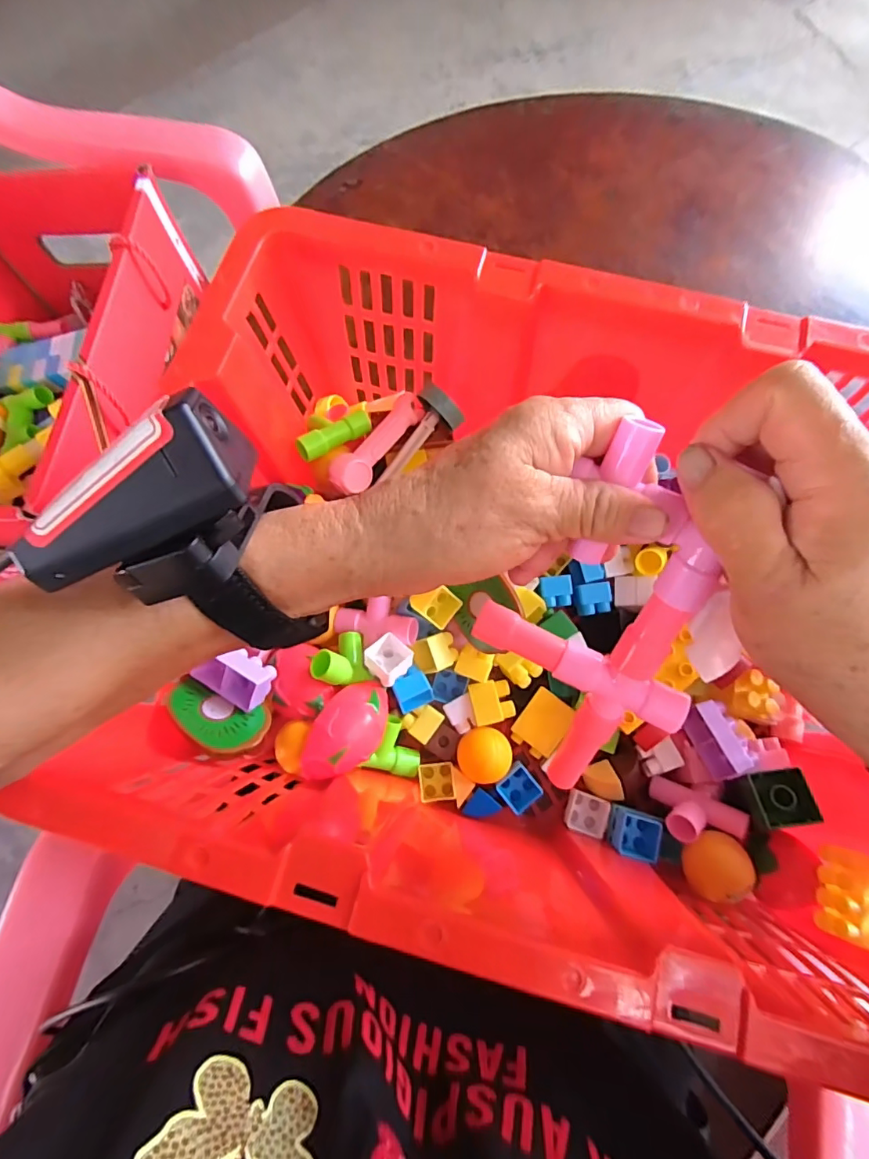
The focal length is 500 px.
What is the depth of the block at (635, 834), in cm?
32.0
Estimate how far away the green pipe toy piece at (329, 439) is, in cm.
36.8
